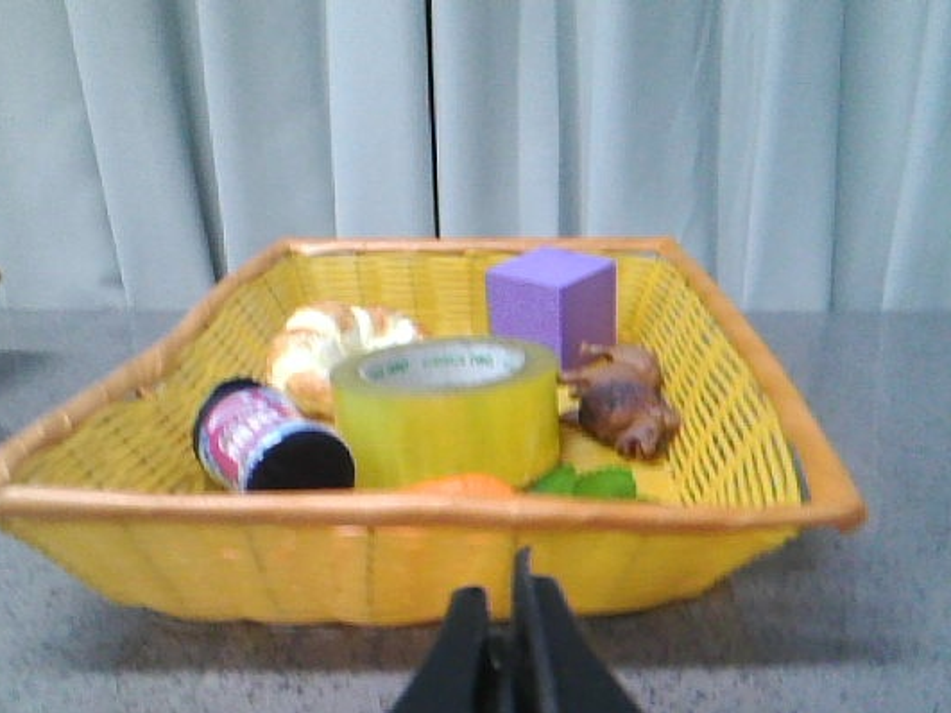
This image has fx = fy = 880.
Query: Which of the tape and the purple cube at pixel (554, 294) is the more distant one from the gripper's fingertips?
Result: the purple cube
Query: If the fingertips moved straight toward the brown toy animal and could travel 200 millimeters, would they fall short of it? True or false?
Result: true
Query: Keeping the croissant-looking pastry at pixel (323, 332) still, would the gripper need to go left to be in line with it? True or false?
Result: true
